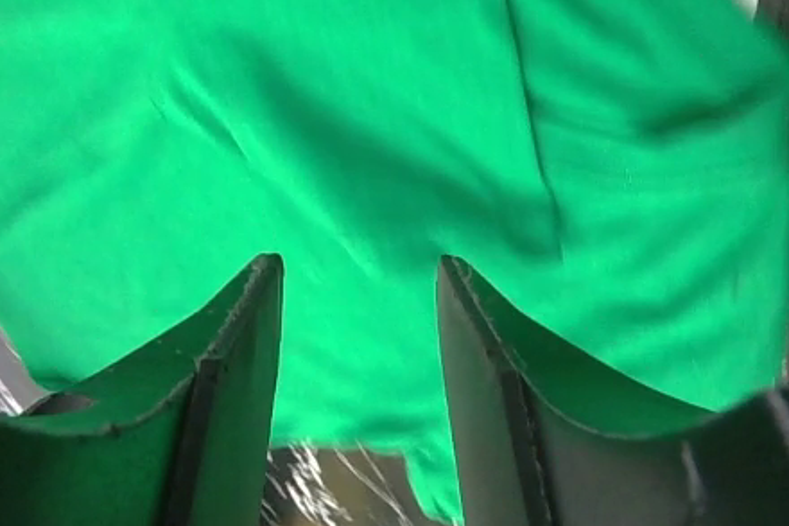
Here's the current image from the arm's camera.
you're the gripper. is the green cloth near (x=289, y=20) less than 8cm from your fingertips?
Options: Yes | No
No
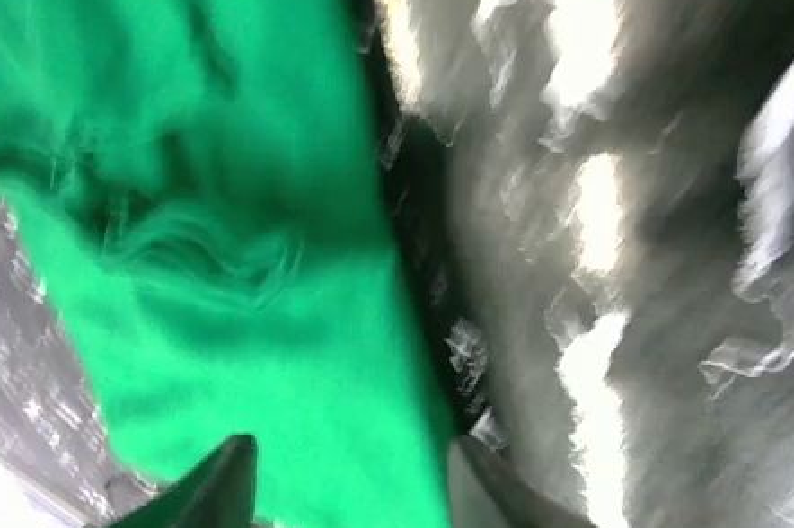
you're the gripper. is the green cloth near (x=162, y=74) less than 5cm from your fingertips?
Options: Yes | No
No
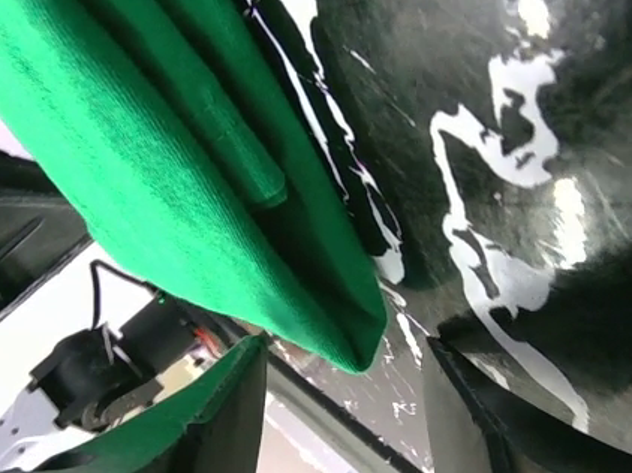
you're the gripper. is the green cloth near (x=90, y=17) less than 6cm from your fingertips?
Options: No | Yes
No
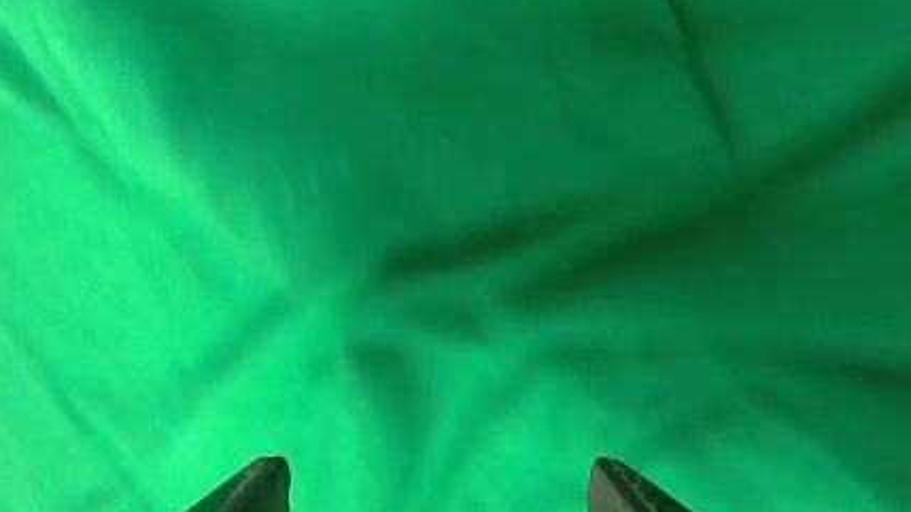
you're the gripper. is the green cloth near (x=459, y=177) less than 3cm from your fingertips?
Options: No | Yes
No
